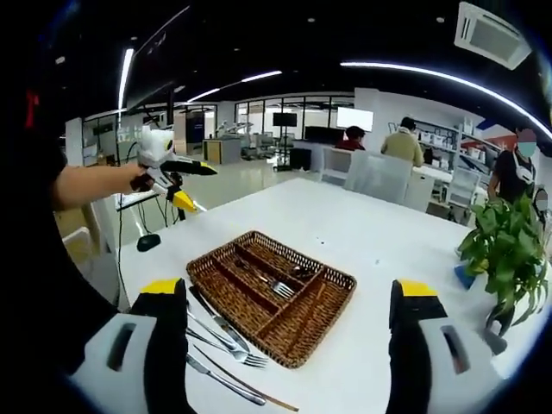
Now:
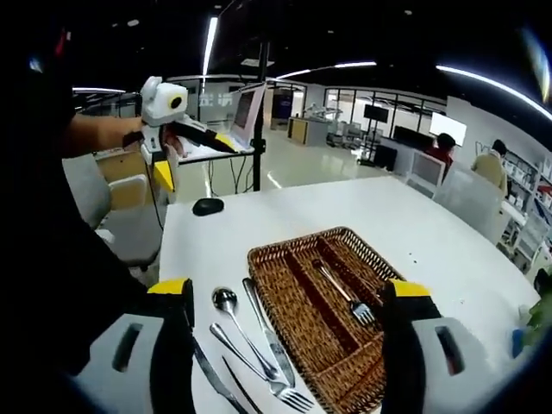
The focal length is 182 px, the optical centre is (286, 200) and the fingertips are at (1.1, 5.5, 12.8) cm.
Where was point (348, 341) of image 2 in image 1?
[272, 308]
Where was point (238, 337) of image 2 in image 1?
[199, 328]
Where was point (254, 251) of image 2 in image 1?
[190, 264]
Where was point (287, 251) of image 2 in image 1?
[214, 259]
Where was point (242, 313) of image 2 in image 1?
[196, 311]
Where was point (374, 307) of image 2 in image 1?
[289, 282]
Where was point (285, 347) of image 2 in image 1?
[232, 325]
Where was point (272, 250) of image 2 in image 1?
[203, 261]
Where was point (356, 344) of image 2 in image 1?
[277, 308]
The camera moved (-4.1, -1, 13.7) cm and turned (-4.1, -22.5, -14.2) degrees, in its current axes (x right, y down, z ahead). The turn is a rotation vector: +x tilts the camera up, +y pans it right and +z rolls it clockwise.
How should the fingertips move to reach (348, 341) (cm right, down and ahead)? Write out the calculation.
Same point in image 1: (272, 308)
Lens distortion: too large to triangulate
Depth by eye ≈ 19.9 cm
Right of the camera ≈ 9.3 cm
Down from the camera ≈ 21.0 cm
From the fingertips = (right, down, depth) - fingertips = (9.3, 21.0, 19.9) - (1.1, 5.5, 12.8) = (8.2, 15.5, 7.1) cm
Between the fingers? no
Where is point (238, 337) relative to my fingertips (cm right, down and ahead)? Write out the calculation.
Same point in image 1: (199, 328)
Lens distortion: too large to triangulate
Depth by eye ≈ 22.0 cm
Right of the camera ≈ -7.6 cm
Down from the camera ≈ 21.7 cm
From the fingertips = (right, down, depth) - fingertips = (-7.6, 21.7, 22.0) - (1.1, 5.5, 12.8) = (-8.7, 16.2, 9.2) cm
Between the fingers? no
